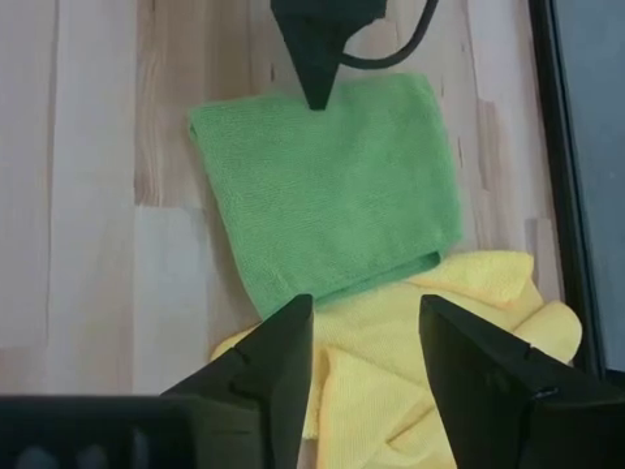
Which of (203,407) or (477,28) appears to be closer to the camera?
(203,407)

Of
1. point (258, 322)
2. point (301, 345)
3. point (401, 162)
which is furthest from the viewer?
point (401, 162)

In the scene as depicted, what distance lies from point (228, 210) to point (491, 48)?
330mm

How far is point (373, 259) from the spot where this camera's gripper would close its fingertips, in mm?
209

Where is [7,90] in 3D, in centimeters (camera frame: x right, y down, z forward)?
(-17.3, -8.2, 24.6)

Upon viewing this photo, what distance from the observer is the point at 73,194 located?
0.251 metres

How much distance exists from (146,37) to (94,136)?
78 millimetres

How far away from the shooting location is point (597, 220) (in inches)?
71.65

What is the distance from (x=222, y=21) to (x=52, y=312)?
0.223 m

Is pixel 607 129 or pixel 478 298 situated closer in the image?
pixel 478 298

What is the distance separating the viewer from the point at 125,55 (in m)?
0.276

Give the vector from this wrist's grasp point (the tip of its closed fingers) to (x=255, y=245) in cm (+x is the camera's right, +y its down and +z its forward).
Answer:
(-5.2, -1.2, 17.7)

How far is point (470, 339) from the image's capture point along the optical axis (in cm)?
7.6

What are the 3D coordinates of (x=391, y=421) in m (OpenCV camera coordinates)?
(0.056, 0.133, 0.297)

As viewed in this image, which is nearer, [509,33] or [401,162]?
[401,162]

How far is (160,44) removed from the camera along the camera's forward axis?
0.287 metres

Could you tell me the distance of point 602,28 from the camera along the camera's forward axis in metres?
2.081

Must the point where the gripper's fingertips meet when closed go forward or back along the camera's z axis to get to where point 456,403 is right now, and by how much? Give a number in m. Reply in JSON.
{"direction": "back", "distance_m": 0.027}

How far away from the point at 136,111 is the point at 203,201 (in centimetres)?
7.0

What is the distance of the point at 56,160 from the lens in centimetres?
25.1

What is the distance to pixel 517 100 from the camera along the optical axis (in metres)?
0.432

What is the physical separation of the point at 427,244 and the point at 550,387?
0.939ft

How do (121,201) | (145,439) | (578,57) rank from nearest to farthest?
(145,439)
(121,201)
(578,57)

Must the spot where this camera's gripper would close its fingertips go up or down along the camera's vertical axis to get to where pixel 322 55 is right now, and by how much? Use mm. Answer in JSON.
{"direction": "up", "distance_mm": 137}

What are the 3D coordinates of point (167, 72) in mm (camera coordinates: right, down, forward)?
(-97, -108, 286)

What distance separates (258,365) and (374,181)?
0.925 ft

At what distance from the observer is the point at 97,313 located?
247 mm
